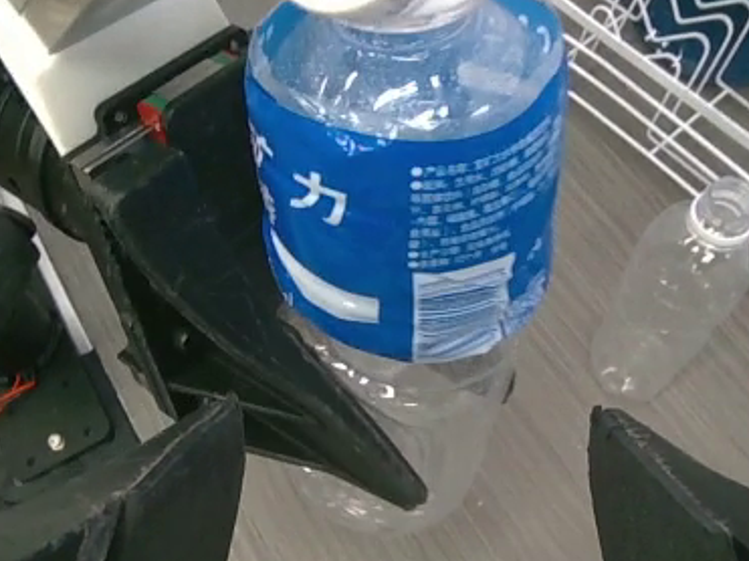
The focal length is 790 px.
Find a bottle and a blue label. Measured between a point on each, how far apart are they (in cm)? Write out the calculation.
Bottle: pixel (408, 77), depth: about 13.5 cm
Blue label: pixel (408, 245), depth: about 14.9 cm
Offset across the image: about 2.7 cm
Depth offset = 14.9 - 13.5 = 1.4 cm
Total distance = sqrt(offset across the image^2 + depth offset^2) = sqrt(2.7^2 + 1.4^2) = 3.0 cm
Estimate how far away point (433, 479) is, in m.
0.245
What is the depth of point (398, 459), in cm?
22.4
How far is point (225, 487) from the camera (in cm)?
13.6
